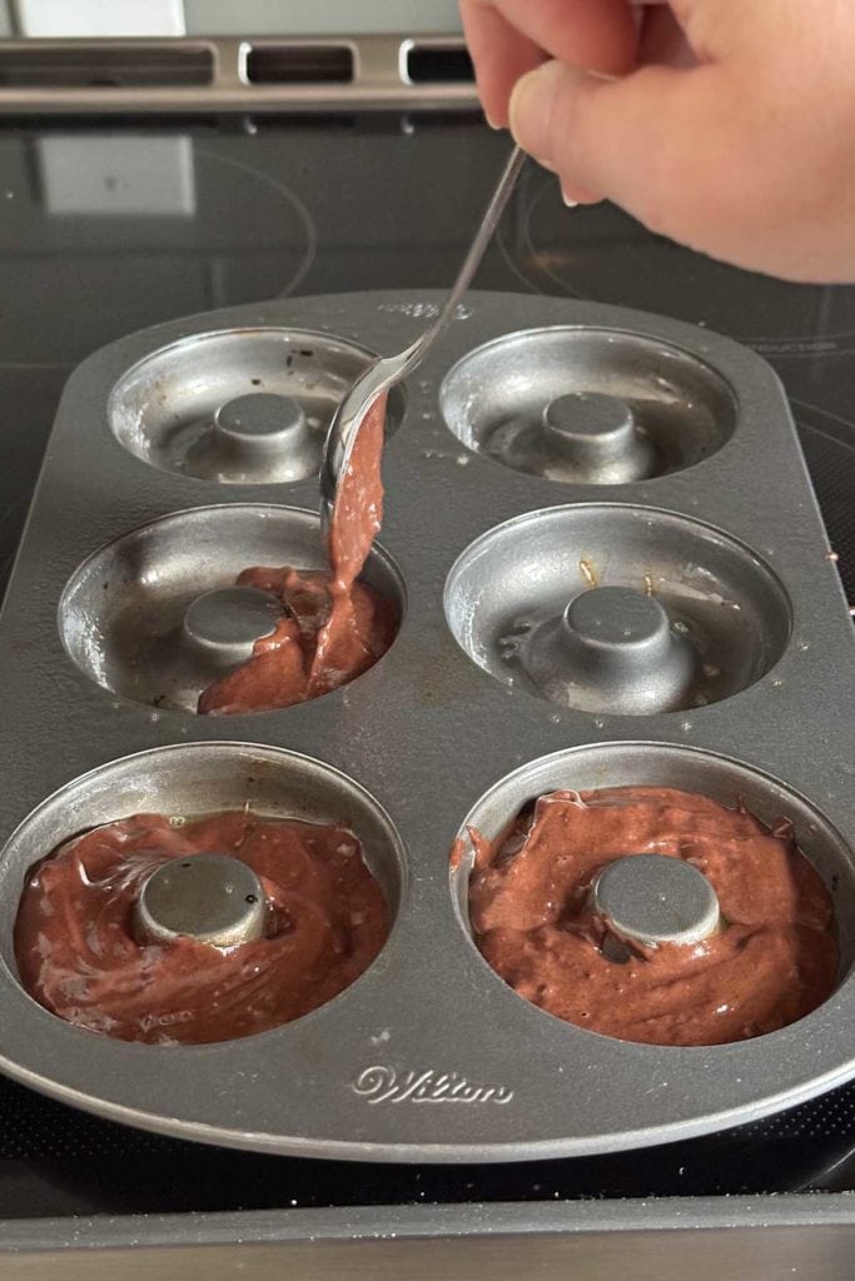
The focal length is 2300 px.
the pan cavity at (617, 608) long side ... 9.0 cm
